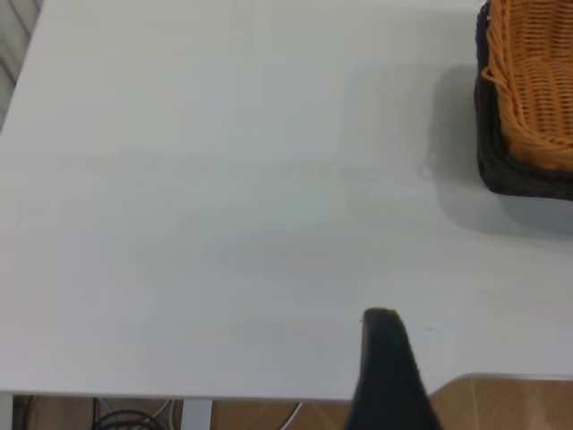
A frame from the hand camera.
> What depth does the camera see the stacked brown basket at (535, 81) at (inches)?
Its depth is about 22.5 in.
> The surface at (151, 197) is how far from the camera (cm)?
Estimated at 52.3 cm.
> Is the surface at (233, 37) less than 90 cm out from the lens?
Yep
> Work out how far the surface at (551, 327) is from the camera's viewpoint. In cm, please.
Somewhere near 48.1 cm.
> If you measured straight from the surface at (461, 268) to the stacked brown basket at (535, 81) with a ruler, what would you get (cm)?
Looks like 22.3 cm.
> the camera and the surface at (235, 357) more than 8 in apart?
Yep
